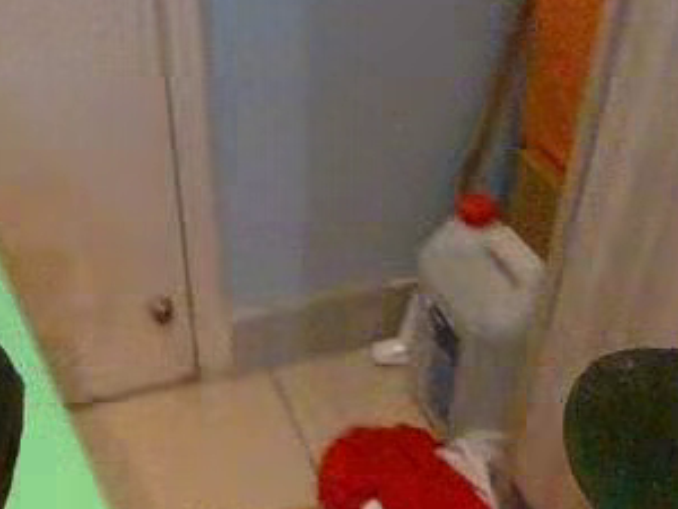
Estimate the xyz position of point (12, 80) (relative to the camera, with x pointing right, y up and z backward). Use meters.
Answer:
(-0.316, 0.168, -0.863)

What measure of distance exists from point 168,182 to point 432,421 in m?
0.407

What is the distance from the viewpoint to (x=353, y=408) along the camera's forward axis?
3.638 feet

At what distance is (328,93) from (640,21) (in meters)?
0.404

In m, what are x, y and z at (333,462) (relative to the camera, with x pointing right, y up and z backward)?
(-0.008, -0.231, -1.001)

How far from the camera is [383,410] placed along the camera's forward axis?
1107mm

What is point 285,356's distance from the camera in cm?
114.8

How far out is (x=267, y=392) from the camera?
112.9 centimetres

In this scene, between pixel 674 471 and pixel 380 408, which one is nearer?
pixel 674 471

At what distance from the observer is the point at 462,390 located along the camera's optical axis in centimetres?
97.9

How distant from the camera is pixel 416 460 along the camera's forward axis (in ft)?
3.234

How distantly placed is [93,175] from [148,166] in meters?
0.058

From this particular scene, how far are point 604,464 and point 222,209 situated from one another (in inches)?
36.67

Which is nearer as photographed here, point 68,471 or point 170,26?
point 68,471

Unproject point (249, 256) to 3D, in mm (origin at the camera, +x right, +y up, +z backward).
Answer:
(-106, -3, -1061)

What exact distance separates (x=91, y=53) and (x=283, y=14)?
19.3cm

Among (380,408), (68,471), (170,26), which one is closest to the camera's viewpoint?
(68,471)

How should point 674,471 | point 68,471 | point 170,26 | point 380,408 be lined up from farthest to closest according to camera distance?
1. point 380,408
2. point 170,26
3. point 68,471
4. point 674,471

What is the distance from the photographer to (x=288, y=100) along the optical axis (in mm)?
969

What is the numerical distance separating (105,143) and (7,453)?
87.0 centimetres

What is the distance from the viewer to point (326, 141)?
101.2 centimetres

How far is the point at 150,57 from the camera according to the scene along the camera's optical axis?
2.950ft
